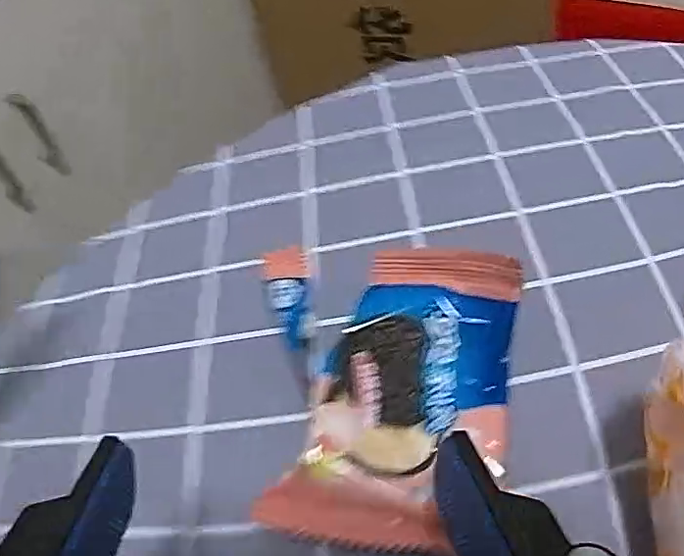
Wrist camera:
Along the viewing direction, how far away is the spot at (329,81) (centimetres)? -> 101.6
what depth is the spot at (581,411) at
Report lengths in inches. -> 6.2
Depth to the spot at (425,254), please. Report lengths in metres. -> 0.180
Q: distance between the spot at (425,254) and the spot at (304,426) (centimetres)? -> 6.2
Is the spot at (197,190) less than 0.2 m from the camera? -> no
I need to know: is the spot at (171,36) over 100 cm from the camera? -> no
